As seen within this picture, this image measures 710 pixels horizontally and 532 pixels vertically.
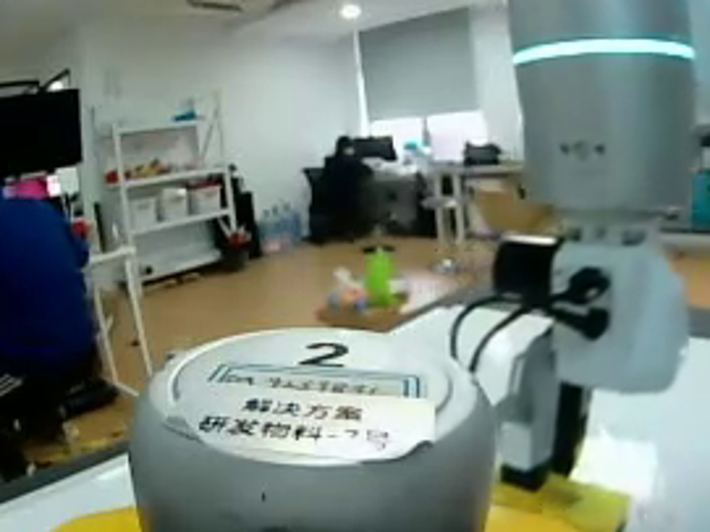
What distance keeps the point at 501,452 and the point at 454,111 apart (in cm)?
569.1

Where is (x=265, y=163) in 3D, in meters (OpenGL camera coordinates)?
(-0.940, 1.088, -5.781)

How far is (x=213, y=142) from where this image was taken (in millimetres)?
5286

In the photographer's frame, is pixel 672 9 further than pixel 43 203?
No

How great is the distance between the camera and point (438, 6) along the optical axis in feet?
17.472

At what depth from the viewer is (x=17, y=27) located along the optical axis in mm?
3984

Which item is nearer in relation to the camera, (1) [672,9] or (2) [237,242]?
(1) [672,9]

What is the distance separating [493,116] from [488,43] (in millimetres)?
770

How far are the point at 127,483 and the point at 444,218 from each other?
4.937 meters

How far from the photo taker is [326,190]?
6015mm

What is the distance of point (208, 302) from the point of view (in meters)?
4.107

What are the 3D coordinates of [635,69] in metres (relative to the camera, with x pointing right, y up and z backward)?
(0.126, 0.087, -0.215)

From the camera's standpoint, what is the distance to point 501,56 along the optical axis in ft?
17.166

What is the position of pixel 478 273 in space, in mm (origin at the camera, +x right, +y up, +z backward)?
(961, -61, -4262)

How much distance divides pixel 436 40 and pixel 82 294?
4.948 meters

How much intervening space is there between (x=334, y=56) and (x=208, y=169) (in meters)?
2.242

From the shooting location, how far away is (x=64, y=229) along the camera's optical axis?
1636mm

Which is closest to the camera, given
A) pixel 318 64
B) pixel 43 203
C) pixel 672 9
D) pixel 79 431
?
pixel 672 9

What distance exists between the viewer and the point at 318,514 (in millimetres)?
61

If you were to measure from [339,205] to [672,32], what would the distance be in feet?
19.148

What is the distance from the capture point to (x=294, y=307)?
148.70 inches

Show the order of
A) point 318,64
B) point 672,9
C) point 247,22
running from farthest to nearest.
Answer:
point 318,64 → point 247,22 → point 672,9

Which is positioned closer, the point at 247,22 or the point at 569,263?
the point at 569,263
